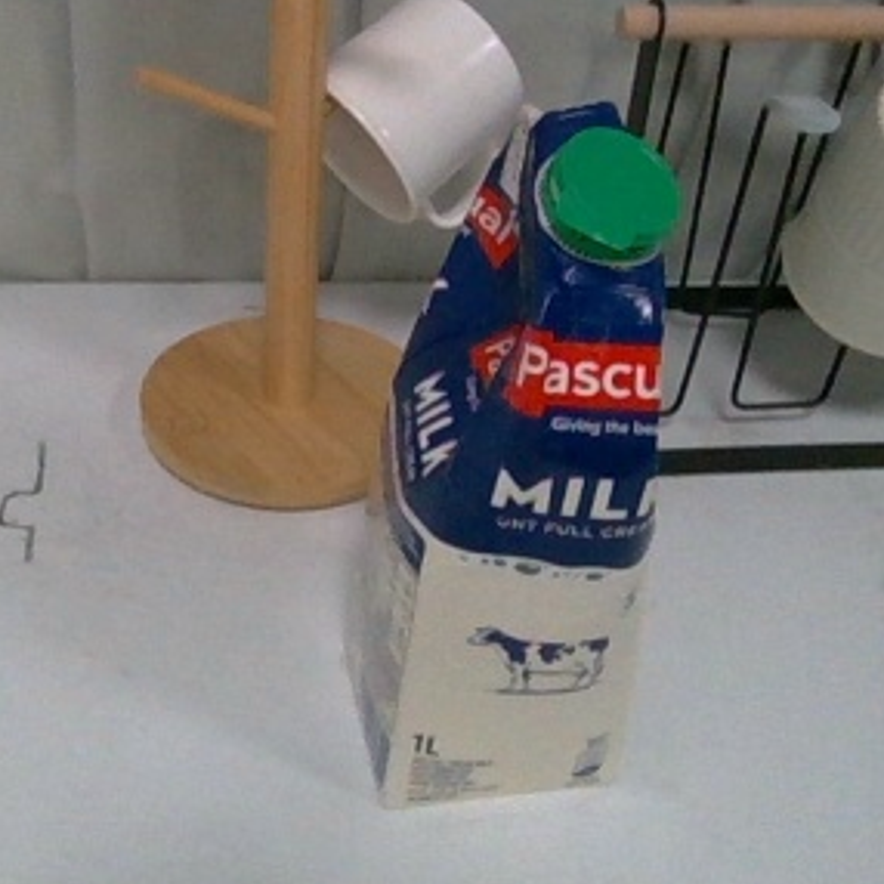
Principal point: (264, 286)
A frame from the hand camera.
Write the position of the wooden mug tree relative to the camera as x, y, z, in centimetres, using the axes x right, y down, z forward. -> (-0.2, 5.0, 52.0)
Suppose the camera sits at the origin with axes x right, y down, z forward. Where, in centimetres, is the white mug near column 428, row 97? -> (6.0, -7.0, 45.8)
